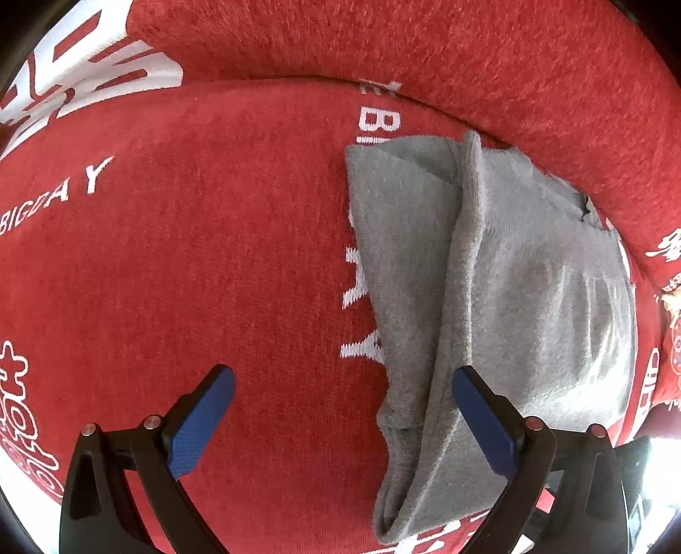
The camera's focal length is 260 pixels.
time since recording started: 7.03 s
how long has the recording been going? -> 7.03 s
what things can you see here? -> grey cloth, red printed fabric, two gripper fingers
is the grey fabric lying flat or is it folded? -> it's loosely folded over, with some creases.
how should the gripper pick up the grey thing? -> pinch a raised fold and lift gently
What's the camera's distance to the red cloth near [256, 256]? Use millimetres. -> 140 mm.
